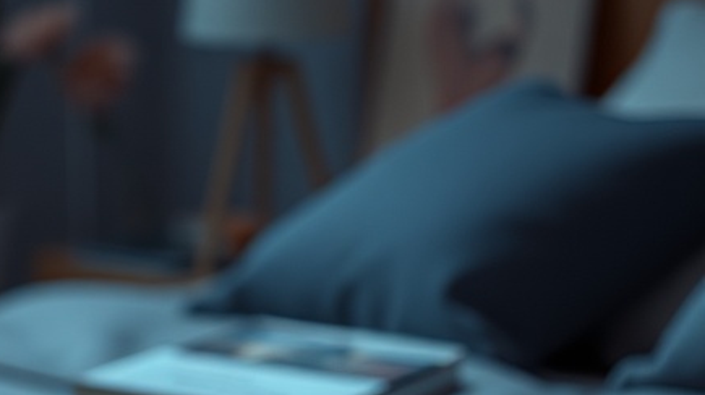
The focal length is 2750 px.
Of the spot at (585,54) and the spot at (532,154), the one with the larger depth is the spot at (585,54).
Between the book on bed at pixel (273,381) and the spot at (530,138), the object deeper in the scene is the spot at (530,138).
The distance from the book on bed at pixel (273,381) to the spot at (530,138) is 0.35 meters.
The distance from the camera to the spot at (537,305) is 1.76 meters.
